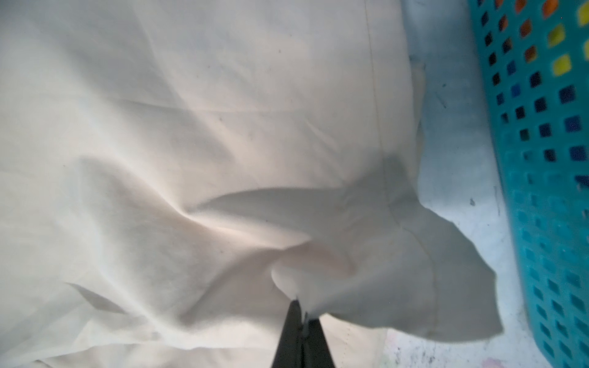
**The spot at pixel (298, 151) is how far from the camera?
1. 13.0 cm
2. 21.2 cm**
1

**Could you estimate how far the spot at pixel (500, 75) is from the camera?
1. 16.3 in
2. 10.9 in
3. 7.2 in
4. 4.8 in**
4

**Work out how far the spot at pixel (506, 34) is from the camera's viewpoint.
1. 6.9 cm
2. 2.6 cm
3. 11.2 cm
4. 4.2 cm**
3

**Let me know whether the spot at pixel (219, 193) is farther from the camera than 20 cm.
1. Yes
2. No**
2

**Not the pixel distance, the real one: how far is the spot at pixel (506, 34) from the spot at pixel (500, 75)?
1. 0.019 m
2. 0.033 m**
1

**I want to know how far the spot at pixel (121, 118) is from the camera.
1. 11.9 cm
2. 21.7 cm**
1

